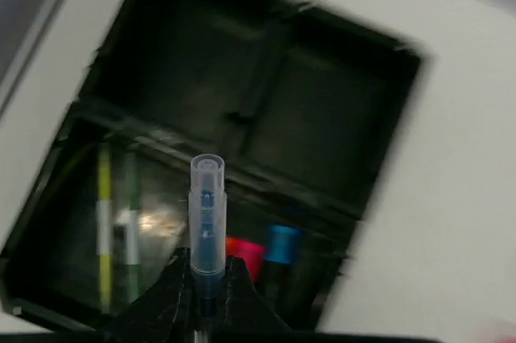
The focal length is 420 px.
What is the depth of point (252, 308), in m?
0.094
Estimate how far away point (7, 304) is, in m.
0.337
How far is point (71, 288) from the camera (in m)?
0.379
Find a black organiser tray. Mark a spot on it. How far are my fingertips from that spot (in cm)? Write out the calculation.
Where the fingertips would meet: pixel (212, 263), depth: about 14.9 cm
Black organiser tray: pixel (213, 61), depth: about 40.3 cm
Forward = object depth - fingertip depth = 40.3 - 14.9 = 25.4 cm
Right of the fingertips: about -0.9 cm
Down from the fingertips: about -16.4 cm
Total distance = sqrt(forward^2 + right^2 + down^2) = sqrt(25.4^2 + (-0.9)^2 + (-16.4)^2) = 30.2 cm
